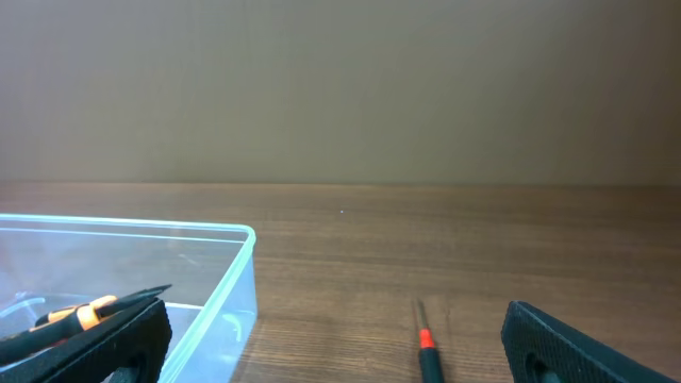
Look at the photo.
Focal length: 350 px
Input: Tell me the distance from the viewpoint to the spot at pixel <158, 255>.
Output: 13.4 inches.
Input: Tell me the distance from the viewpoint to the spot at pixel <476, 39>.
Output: 20.7 inches.
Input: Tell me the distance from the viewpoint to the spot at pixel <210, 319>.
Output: 8.7 inches.
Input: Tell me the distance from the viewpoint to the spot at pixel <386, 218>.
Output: 20.6 inches.
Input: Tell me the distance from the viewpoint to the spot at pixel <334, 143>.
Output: 24.4 inches.
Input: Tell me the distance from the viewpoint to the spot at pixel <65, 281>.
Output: 14.7 inches.
